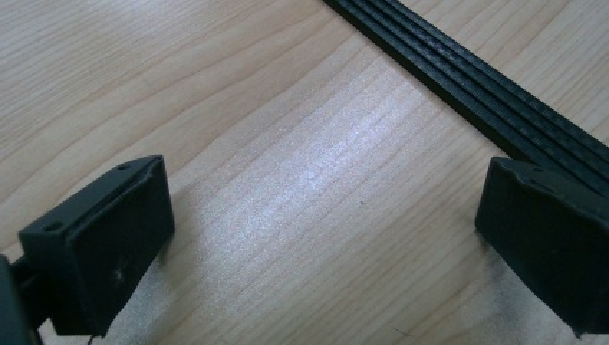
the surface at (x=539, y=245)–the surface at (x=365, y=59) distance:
8 cm.
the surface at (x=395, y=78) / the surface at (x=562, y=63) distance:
7 cm.
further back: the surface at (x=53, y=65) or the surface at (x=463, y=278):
The surface at (x=53, y=65).
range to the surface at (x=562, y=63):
12 cm.
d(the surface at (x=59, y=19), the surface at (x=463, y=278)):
18 cm.
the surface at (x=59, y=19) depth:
13 cm.
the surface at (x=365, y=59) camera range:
12 cm.
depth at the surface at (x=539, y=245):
7 cm.
